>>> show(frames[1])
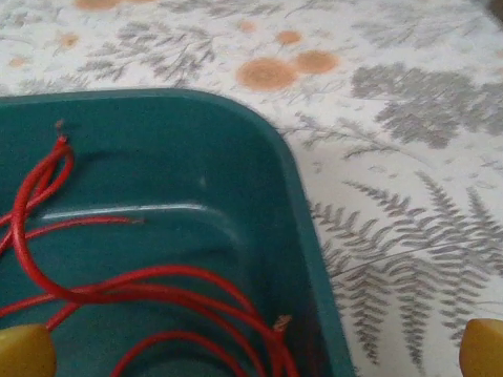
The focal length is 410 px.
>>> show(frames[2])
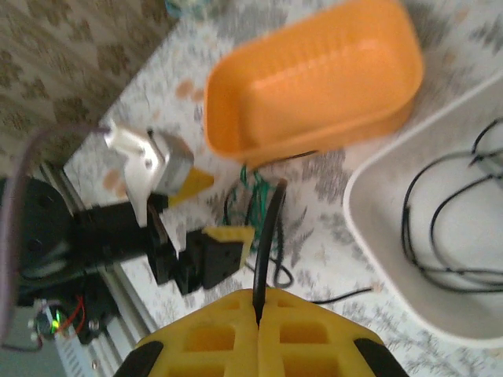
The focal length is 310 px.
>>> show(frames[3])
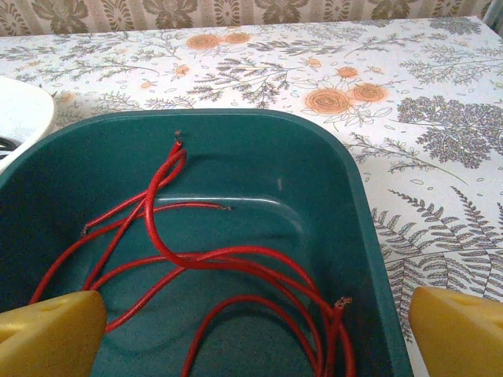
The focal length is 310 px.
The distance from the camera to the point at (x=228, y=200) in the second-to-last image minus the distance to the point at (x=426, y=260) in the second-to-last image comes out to 12.4 centimeters.
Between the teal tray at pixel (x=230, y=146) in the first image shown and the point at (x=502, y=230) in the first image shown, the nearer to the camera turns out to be the teal tray at pixel (x=230, y=146) in the first image shown.
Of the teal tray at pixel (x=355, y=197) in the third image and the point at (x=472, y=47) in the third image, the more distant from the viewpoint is the point at (x=472, y=47) in the third image.
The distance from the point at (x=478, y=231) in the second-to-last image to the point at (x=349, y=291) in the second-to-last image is 12.9 centimeters.
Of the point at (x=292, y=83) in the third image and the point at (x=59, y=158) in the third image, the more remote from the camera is the point at (x=292, y=83) in the third image.
